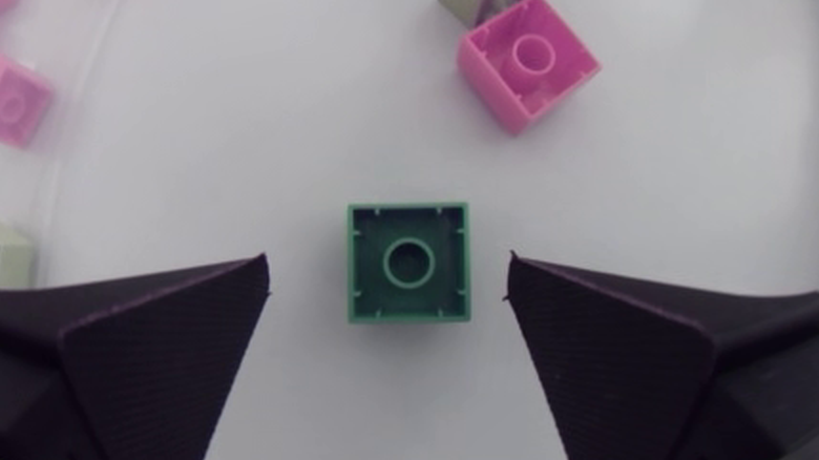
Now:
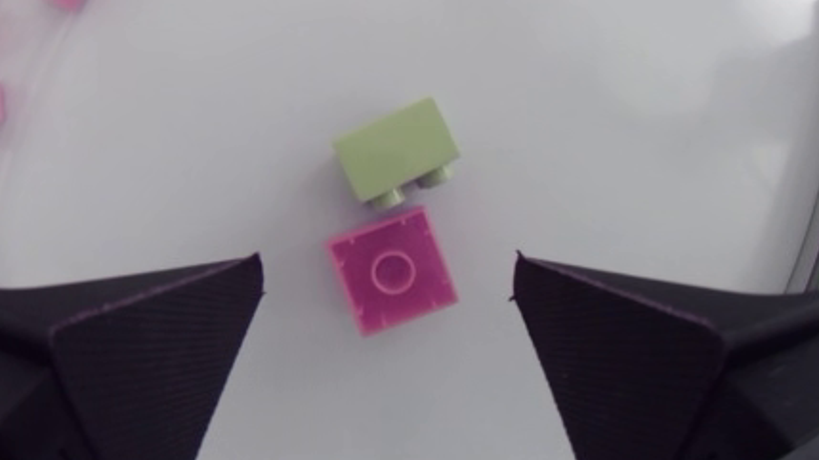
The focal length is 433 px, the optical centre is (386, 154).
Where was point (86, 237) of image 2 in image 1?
[175, 161]
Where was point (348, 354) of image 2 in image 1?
[510, 193]
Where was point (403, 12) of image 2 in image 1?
out of view
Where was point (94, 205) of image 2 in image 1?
[182, 123]
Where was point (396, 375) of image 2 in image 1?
[565, 204]
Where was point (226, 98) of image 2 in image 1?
out of view
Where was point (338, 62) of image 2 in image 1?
out of view
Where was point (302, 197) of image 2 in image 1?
[416, 44]
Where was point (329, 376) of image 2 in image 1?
[497, 228]
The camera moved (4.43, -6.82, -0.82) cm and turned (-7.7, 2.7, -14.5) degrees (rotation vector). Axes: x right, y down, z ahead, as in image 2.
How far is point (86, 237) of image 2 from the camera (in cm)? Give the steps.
Match in image 1: (175, 161)
Lens distortion: too large to triangulate
Depth by eye ≈ 14.1 cm
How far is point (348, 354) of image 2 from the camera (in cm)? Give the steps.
Match in image 1: (510, 193)
Lens distortion: too large to triangulate
Depth by eye ≈ 14.3 cm
